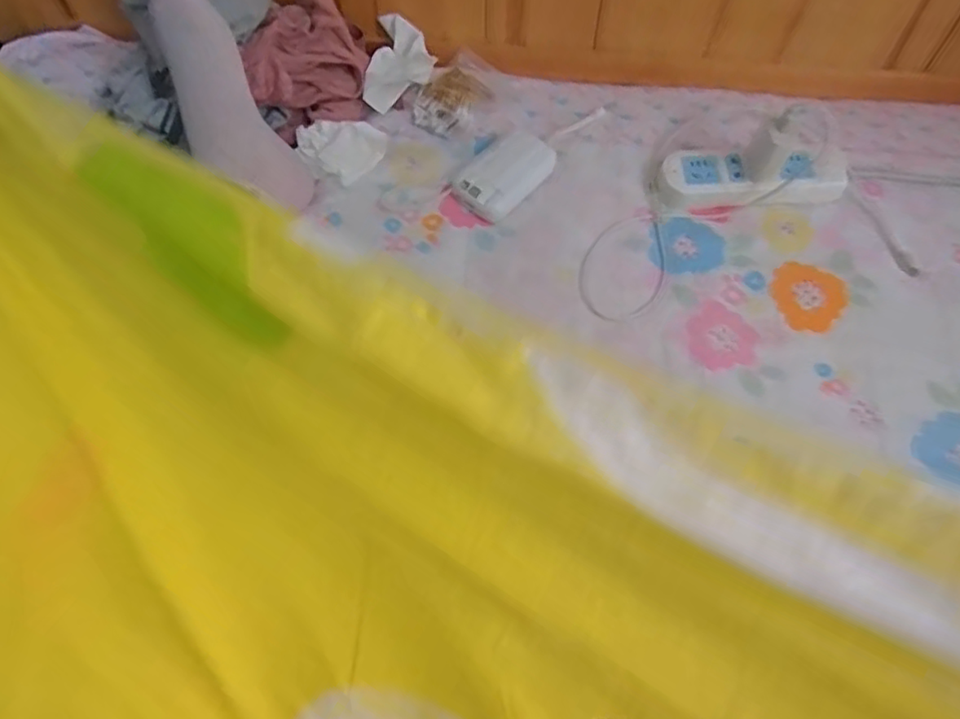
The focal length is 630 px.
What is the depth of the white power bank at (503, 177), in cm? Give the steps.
Opposite edges: (469, 208), (540, 138)
True size ≈ 9.8 cm
Apparent size = √((540 − 469)² + (208 − 138)²) = 100 px
Distance from the camera = focal length × true size / apparent size = 630 × 9.8 / 100 = 61.7 cm
